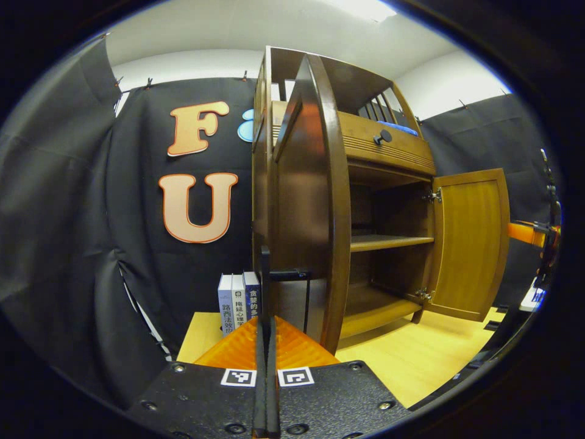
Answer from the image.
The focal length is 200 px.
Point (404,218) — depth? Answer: 0.689 meters
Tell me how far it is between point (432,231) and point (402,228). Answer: 0.160 meters
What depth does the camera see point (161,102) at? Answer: 0.640 meters
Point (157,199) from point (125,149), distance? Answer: 0.328 meters
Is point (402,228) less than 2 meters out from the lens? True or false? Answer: true
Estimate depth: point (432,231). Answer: 0.545 meters
